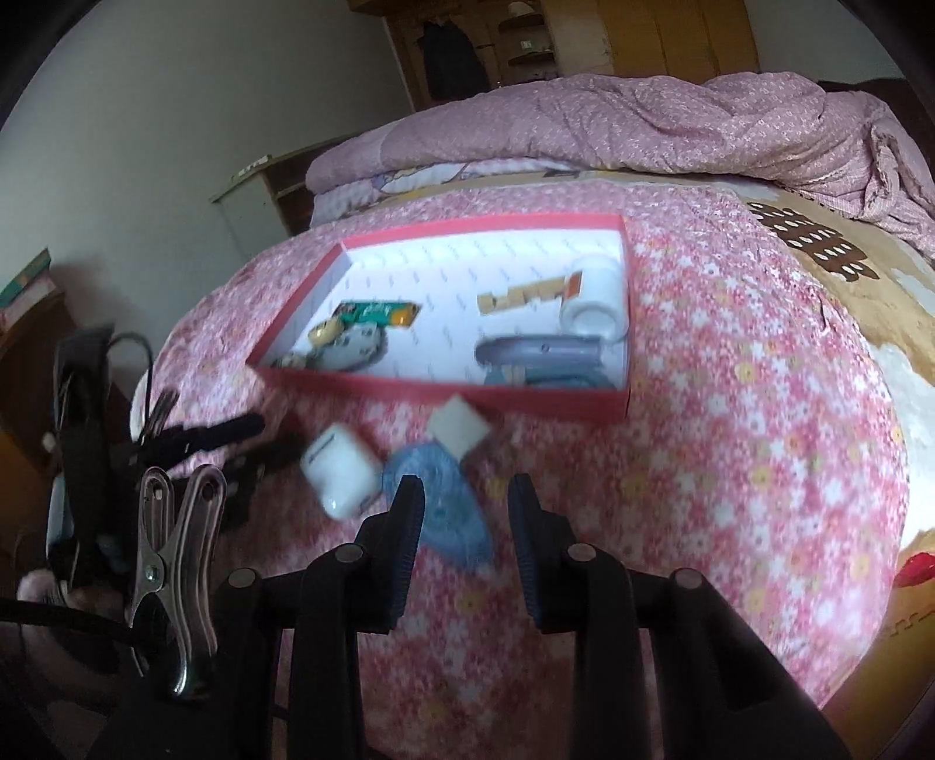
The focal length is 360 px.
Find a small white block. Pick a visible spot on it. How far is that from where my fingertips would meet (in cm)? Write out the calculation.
Where the fingertips would meet: at (471, 492), depth ≈ 12.9 cm
Small white block: at (459, 429), depth ≈ 17.5 cm
Ahead = object depth − fingertip depth = 17.5 − 12.9 = 4.6 cm
Right of the fingertips ≈ -0.6 cm
Down from the fingertips ≈ -1.9 cm
Distance = √(ahead² + right² + down²) = √(4.6² + (-0.6)² + (-1.9)²) = 5.0 cm
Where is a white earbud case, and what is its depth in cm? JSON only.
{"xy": [342, 467], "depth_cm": 18.7}
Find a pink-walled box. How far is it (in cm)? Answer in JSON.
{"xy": [456, 394], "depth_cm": 19.1}
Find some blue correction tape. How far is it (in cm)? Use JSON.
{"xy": [450, 497], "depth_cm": 17.0}
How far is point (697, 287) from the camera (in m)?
0.201
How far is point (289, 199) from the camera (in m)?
1.250
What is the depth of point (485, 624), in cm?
13.9
